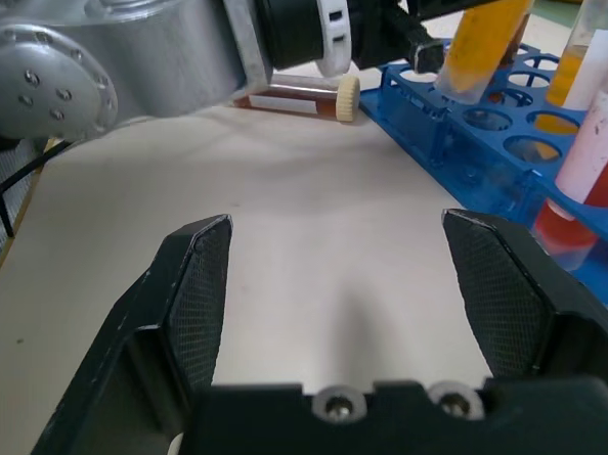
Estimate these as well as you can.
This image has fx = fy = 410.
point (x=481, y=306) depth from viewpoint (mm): 84
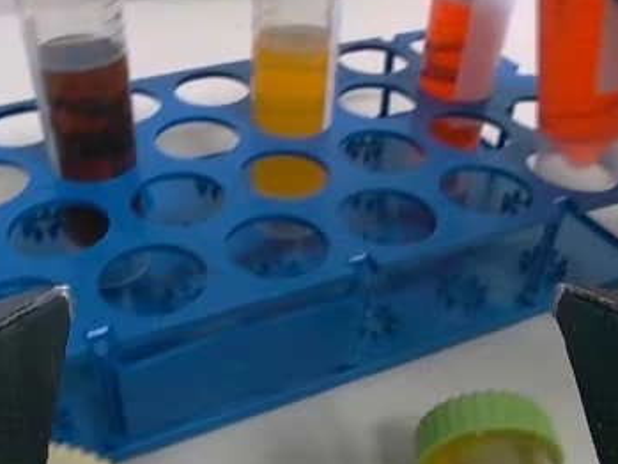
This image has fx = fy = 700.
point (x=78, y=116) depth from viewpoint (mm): 199
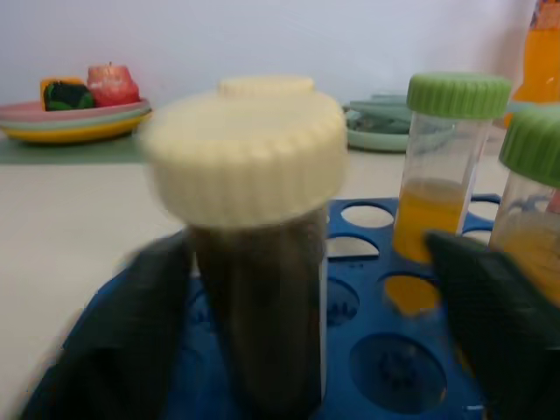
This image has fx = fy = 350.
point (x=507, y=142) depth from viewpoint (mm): 81
